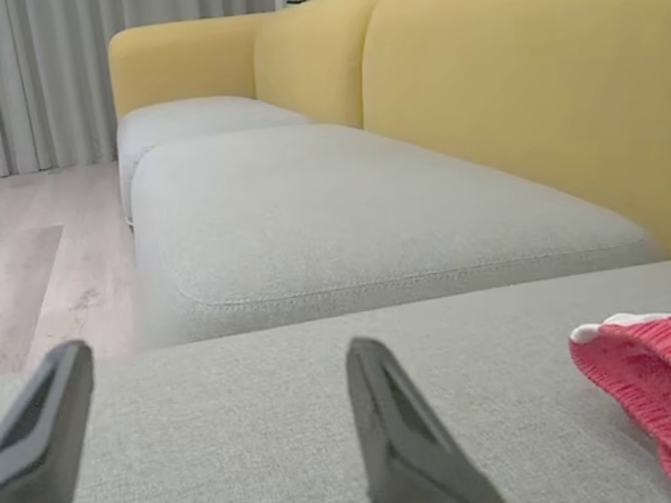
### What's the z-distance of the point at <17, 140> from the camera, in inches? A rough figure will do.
133 in

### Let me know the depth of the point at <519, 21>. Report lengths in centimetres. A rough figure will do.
108 cm

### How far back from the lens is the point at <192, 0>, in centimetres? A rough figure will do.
354 cm

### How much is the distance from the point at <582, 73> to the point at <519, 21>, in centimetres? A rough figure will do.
18 cm

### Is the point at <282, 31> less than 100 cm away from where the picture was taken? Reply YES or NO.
NO

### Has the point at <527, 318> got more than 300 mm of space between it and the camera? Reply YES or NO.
YES

